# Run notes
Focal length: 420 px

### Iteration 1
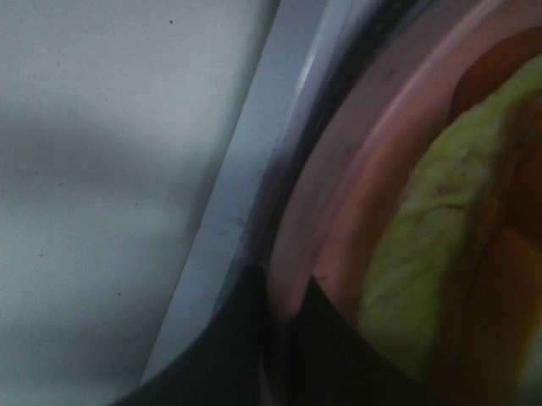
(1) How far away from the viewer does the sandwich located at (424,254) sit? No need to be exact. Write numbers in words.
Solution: Eleven centimetres
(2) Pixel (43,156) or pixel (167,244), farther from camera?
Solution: Pixel (167,244)
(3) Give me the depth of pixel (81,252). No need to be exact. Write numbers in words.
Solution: Sixteen centimetres
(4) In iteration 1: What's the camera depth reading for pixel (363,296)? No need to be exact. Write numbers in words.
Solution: Eleven centimetres

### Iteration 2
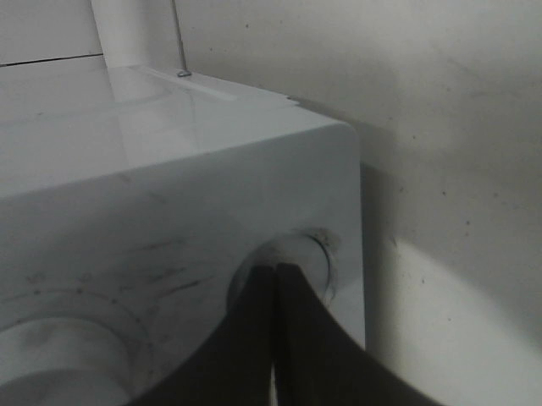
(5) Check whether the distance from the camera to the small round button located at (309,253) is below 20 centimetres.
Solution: Yes
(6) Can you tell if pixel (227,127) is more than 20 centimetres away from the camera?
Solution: No
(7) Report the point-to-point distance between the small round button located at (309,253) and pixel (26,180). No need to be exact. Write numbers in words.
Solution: Seven centimetres

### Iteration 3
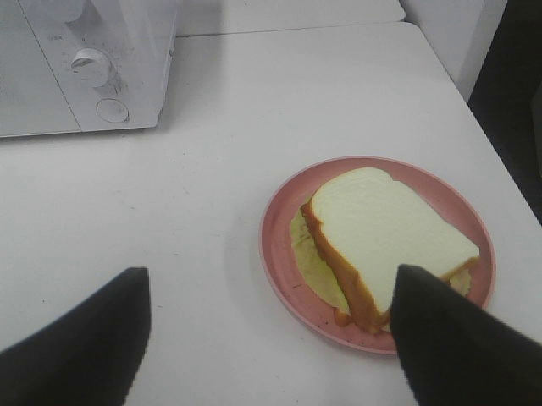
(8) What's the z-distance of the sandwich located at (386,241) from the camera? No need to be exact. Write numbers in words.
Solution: Thirty-six centimetres
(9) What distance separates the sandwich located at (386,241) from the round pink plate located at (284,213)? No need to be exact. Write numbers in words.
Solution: Eleven centimetres
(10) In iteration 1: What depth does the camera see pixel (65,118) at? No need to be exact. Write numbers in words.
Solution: Fifteen centimetres
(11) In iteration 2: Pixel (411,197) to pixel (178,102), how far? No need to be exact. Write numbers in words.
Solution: Ten centimetres
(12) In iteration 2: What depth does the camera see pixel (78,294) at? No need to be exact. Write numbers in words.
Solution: Ten centimetres
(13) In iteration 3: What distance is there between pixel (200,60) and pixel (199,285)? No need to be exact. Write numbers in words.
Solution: Thirty-eight centimetres
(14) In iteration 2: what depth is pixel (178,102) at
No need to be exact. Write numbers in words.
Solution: Eighteen centimetres
